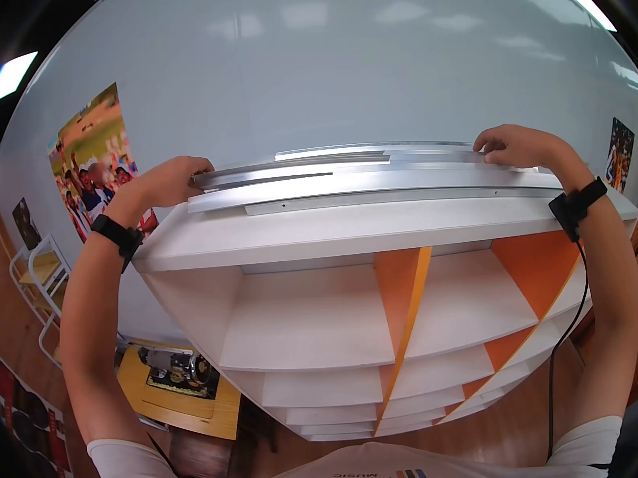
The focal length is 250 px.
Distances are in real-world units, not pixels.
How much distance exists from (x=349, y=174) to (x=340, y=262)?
0.392 meters

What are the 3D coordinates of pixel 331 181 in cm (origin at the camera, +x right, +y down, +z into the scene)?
(1.5, -7.5, 31.6)

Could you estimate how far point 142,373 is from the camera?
85.8cm

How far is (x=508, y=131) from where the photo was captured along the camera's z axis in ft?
0.827

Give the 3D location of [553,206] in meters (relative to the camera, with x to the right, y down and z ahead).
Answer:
(0.334, -0.050, 0.227)

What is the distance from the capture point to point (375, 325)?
556mm

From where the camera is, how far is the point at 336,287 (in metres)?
0.642

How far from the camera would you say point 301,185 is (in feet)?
1.046

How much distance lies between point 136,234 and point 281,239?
198 millimetres

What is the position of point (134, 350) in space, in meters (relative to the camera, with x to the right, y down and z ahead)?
(-1.032, 0.606, 0.964)

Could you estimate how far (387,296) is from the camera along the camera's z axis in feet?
1.832

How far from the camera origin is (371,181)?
1.023 feet

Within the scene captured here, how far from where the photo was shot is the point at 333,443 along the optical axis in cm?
113.4

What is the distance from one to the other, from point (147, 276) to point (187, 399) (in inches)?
33.37

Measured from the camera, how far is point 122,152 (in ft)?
1.544
